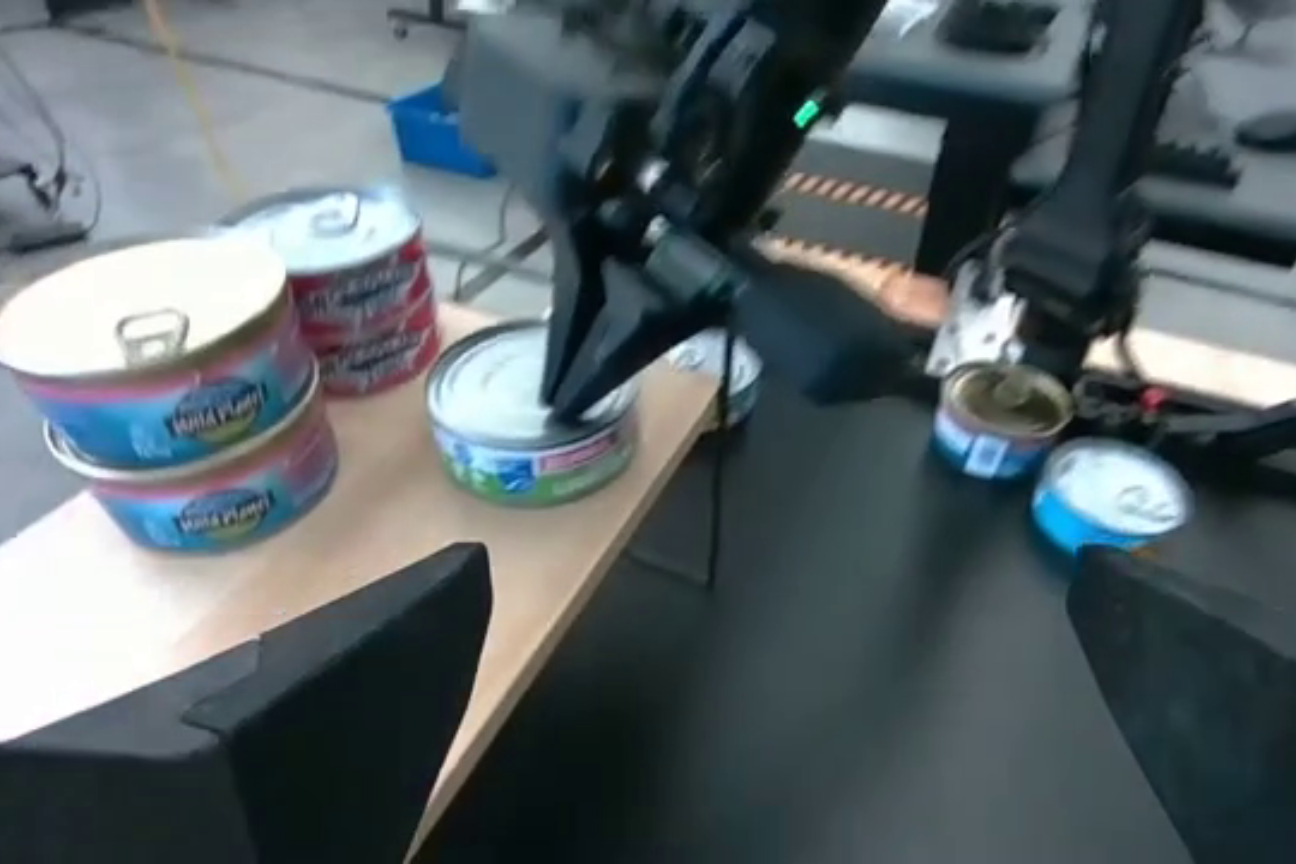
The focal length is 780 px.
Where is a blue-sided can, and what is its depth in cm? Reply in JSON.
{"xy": [1110, 495], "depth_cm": 48.3}
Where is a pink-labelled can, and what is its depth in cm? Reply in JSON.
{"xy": [368, 363], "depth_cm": 33.5}
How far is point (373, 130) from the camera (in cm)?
309.9
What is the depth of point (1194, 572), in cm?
47.7
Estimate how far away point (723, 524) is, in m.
0.495
